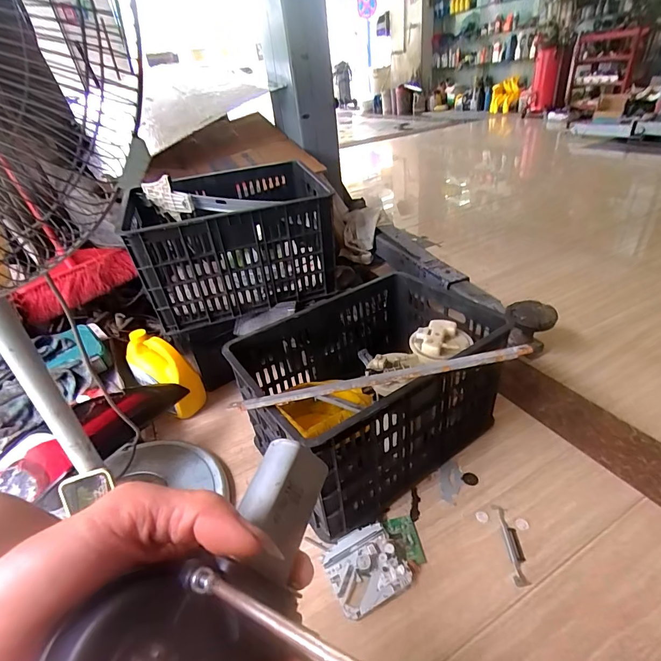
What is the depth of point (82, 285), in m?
1.075
